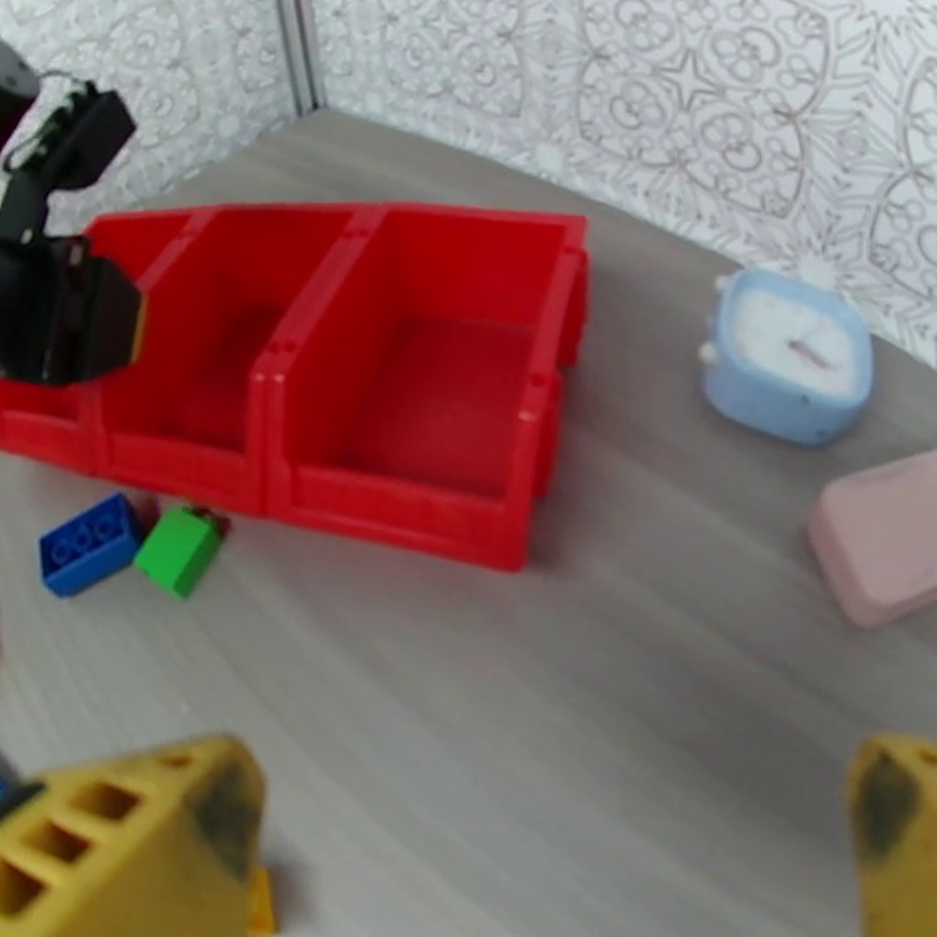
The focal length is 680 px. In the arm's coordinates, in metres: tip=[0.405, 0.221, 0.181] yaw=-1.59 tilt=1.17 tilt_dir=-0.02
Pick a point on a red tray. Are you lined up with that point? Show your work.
Red tray: pixel (393, 507)
Where the gripper would land if lowered vertically: (575, 865)
Offset right in the picture ≈ -0.076 m
Offset up in the picture ≈ 0.141 m
Picture right, in the arm's axes = (cos(yaw), sin(yaw)) = (cos(-1.59), sin(-1.59)) = (-0.019, -1.000)
Picture up, in the arm's axes = (-sin(yaw), cos(yaw)) = (1.000, -0.019)
Move = offset right × picture right + offset up × picture up = -0.076 × (-0.019, -1.000) + 0.141 × (1.000, -0.019) = (0.142, 0.073) m
New position = tip + move = (0.405, 0.221) + (0.142, 0.073) = (0.547, 0.294) m
Distance to move = √(0.142² + 0.073²) = 0.160 m
Lined up (within 0.02 m)? 0.160 ≥ 0.02, so no
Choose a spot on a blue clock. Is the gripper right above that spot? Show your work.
Blue clock: pixel (788, 351)
Where the gripper would land if lowered vertically: (575, 865)
Offset right in the picture ≈ 0.113 m
Offset up in the picture ≈ 0.230 m
Picture right, in the arm's axes = (cos(yaw), sin(yaw)) = (cos(-1.59), sin(-1.59)) = (-0.019, -1.000)
Picture up, in the arm's axes = (-sin(yaw), cos(yaw)) = (1.000, -0.019)
Move = offset right × picture right + offset up × picture up = 0.113 × (-0.019, -1.000) + 0.230 × (1.000, -0.019) = (0.228, -0.117) m
New position = tip + move = (0.405, 0.221) + (0.228, -0.117) = (0.633, 0.104) m
Distance to move = √(0.228² + (-0.117)²) = 0.256 m
Lined up (within 0.02 m)? 0.256 ≥ 0.02, so no
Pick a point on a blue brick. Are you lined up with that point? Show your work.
Blue brick: pixel (89, 543)
Where the gripper would land if lowered vertically: (575, 865)
Offset right in the picture ≈ -0.251 m
Offset up in the picture ≈ 0.124 m
Picture right, in the arm's axes = (cos(yaw), sin(yaw)) = (cos(-1.59), sin(-1.59)) = (-0.019, -1.000)
Picture up, in the arm's axes = (-sin(yaw), cos(yaw)) = (1.000, -0.019)
Move = offset right × picture right + offset up × picture up = -0.251 × (-0.019, -1.000) + 0.124 × (1.000, -0.019) = (0.129, 0.249) m
New position = tip + move = (0.405, 0.221) + (0.129, 0.249) = (0.534, 0.470) m
Distance to move = √(0.129² + 0.249²) = 0.280 m
Lined up (within 0.02 m)? 0.280 ≥ 0.02, so no
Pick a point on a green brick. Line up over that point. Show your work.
Green brick: pixel (177, 548)
Where the gripper would land if lowered vertically: (575, 865)
Offset right in the picture ≈ -0.192 m
Offset up in the picture ≈ 0.128 m
Picture right, in the arm's axes = (cos(yaw), sin(yaw)) = (cos(-1.59), sin(-1.59)) = (-0.019, -1.000)
Picture up, in the arm's axes = (-sin(yaw), cos(yaw)) = (1.000, -0.019)
Move = offset right × picture right + offset up × picture up = -0.192 × (-0.019, -1.000) + 0.128 × (1.000, -0.019) = (0.132, 0.190) m
New position = tip + move = (0.405, 0.221) + (0.132, 0.190) = (0.537, 0.411) m
Distance to move = √(0.132² + 0.190²) = 0.231 m
Lined up before moving (within 0.02 m)? 0.231 ≥ 0.02, so no
